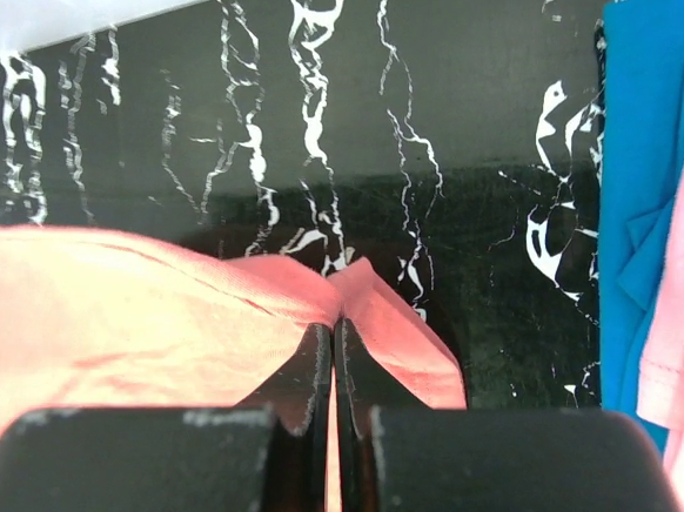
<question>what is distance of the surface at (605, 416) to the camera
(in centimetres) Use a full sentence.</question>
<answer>The picture puts the surface at (605, 416) at a depth of 3.4 centimetres.</answer>
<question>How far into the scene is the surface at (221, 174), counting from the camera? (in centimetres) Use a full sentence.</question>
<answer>Relative to the camera, the surface at (221, 174) sits at a depth of 24.5 centimetres.</answer>
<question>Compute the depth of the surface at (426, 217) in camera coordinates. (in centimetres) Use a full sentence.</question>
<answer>The camera's distance to the surface at (426, 217) comes out to 20.6 centimetres.</answer>
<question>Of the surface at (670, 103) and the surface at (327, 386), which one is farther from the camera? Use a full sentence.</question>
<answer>From the camera's viewpoint, the farther of the surface at (327, 386) and the surface at (670, 103) is the surface at (670, 103).</answer>
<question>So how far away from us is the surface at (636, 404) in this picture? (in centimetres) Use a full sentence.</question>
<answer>From the viewpoint of this photo, the surface at (636, 404) is 16.7 centimetres away.</answer>
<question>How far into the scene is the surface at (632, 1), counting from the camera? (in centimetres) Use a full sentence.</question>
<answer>In camera coordinates, the surface at (632, 1) has a depth of 16.2 centimetres.</answer>
